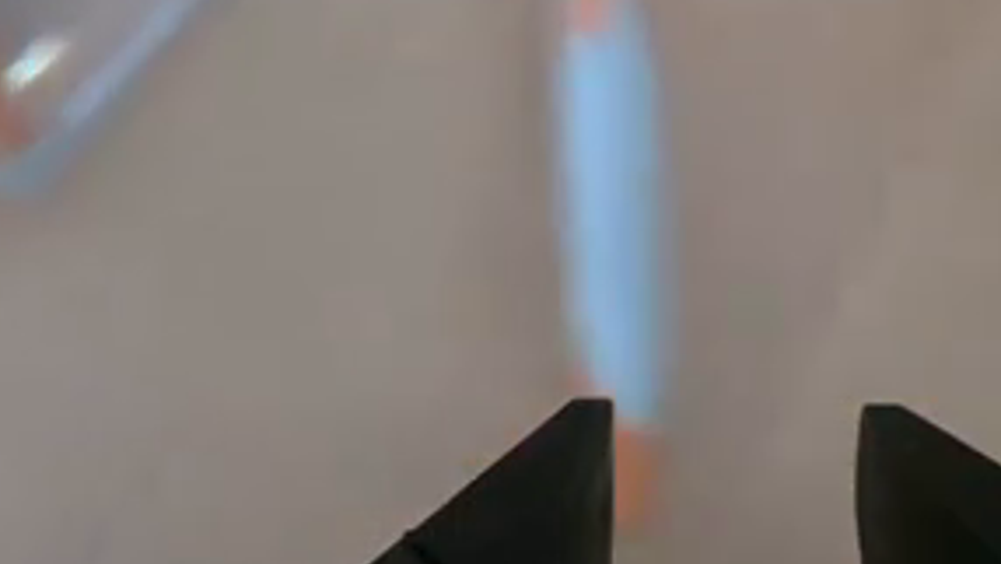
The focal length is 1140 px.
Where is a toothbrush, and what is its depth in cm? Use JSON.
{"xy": [603, 71], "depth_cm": 15.5}
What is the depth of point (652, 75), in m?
0.157
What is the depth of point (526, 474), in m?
0.087
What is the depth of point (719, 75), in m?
0.158
